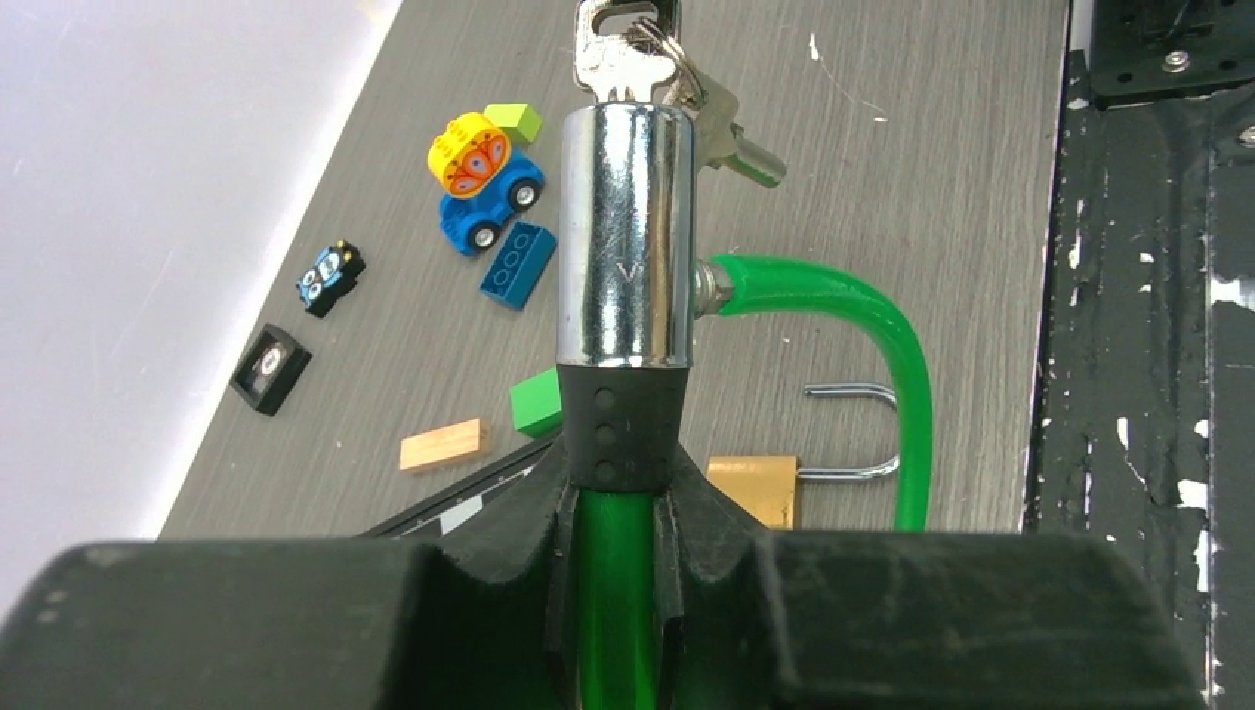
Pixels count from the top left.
Of the pair the toy car located at column 329, row 280 and the silver key located at column 625, row 70, the one farther out is the toy car.
The depth of the cylinder located at column 625, row 243 is 3.6 inches.
The object referred to as the cylinder located at column 625, row 243 is roughly 1.5 inches long.
For the cylinder located at column 625, row 243, the width is 0.8 inches.
